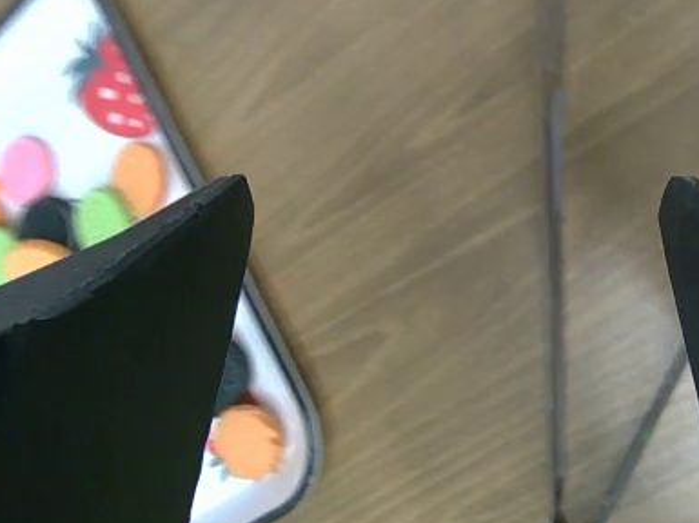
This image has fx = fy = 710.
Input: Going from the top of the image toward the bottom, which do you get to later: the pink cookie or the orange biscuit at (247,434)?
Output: the orange biscuit
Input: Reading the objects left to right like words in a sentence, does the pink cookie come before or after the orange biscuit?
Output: before
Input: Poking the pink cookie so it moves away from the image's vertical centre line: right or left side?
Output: right
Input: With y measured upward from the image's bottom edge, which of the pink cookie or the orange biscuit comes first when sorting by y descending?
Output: the pink cookie
